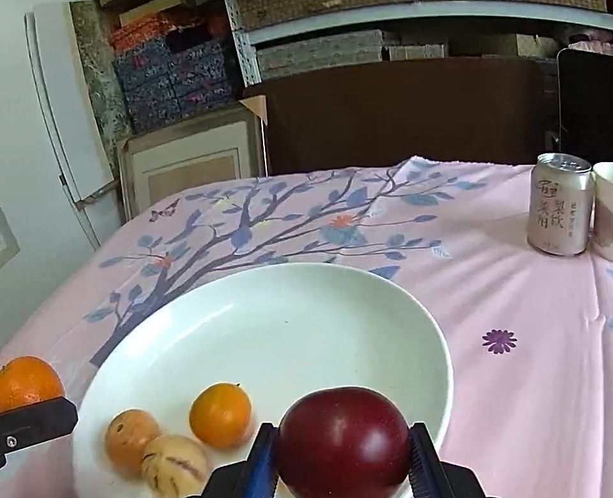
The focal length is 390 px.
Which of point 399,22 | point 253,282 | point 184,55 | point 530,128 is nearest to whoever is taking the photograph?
point 253,282

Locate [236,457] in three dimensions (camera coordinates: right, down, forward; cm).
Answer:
(-4.5, 12.2, 21.0)

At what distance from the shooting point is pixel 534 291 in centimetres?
28.9

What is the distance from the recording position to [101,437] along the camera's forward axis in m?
0.225

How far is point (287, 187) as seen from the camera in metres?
0.588

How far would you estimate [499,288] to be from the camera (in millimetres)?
302

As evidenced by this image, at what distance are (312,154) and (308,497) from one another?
46.48 inches

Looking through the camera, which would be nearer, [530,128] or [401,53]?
[530,128]

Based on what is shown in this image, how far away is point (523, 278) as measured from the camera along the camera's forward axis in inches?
12.05

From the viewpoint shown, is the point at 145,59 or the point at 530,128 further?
the point at 145,59

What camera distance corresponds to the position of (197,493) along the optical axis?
0.179m

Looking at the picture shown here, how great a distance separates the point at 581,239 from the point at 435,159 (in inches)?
32.39

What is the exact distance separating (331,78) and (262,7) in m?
0.330

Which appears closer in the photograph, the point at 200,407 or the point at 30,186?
the point at 200,407

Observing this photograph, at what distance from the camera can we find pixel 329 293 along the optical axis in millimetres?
309

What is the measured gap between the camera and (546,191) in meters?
0.309

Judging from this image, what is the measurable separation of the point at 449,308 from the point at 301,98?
3.341ft

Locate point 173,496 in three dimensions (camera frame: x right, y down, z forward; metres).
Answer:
(-0.077, 0.129, 0.174)

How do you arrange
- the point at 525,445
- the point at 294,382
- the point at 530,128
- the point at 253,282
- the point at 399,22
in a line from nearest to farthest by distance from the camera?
the point at 525,445, the point at 294,382, the point at 253,282, the point at 530,128, the point at 399,22

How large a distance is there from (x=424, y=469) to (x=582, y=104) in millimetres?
1061

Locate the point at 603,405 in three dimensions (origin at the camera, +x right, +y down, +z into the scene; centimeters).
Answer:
(18.3, 8.7, 17.7)

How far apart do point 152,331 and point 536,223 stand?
14.31 inches

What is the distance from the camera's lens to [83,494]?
0.564 feet
